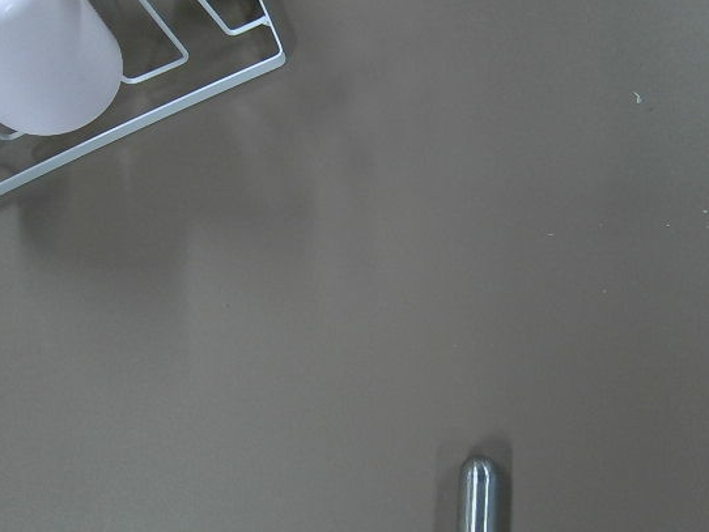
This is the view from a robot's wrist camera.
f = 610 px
The camera is separated from the spot at pixel (535, 9) by 40cm.
The distance between the lens and the spot at pixel (561, 387) is 38cm.
In this image, the depth of the spot at pixel (140, 81) is roughly 41cm.
